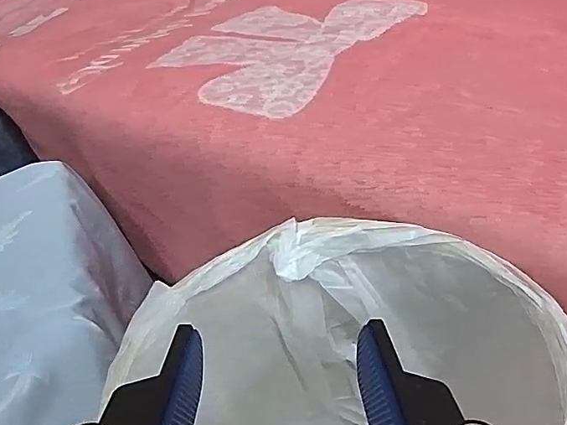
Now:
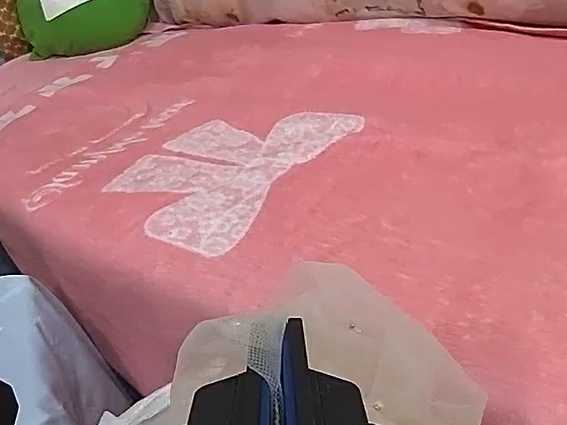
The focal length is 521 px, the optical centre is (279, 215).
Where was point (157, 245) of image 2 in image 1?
[212, 110]
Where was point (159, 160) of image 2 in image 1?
[208, 40]
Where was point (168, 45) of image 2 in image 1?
out of view
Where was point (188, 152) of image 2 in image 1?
[240, 32]
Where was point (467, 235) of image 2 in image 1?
[552, 104]
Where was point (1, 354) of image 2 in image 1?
[28, 236]
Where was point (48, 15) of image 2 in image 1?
out of view
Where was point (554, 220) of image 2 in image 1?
out of view
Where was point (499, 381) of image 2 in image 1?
out of view
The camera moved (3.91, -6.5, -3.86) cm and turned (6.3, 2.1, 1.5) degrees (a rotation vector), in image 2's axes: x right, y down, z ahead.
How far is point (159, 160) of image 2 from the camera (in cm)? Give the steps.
Match in image 1: (208, 40)
Lens distortion: too large to triangulate
Estimated depth ≈ 60.3 cm
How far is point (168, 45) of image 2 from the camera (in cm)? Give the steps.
Match in image 1: out of view, so can't triangulate
Estimated depth ≈ 103.6 cm
